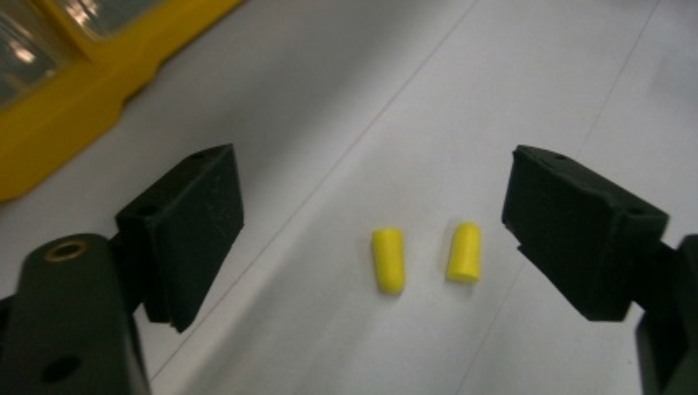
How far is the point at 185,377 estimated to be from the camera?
0.127 metres

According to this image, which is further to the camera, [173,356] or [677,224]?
[677,224]

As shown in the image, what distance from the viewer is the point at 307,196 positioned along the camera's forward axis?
15.8cm

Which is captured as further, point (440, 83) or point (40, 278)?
point (440, 83)

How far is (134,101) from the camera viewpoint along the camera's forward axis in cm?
16.9

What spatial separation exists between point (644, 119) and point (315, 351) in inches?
8.18

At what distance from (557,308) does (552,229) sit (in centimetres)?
8.1

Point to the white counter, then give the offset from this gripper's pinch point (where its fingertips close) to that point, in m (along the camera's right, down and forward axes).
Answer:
(494,81), offset (0.074, -0.059, 0.085)

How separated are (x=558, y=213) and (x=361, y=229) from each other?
83 mm

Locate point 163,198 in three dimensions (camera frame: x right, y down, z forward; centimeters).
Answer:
(-3.9, 0.0, 7.5)

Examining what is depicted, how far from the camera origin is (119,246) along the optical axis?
0.072m

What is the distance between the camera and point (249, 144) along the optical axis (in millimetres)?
166

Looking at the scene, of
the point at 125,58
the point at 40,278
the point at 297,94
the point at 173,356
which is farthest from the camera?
the point at 297,94

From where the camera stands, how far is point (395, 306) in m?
0.142

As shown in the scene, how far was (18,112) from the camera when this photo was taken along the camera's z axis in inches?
5.34

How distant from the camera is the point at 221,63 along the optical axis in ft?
0.597

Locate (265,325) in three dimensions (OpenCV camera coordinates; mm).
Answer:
(-32, 48, 136)

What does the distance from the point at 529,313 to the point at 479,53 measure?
0.458 ft
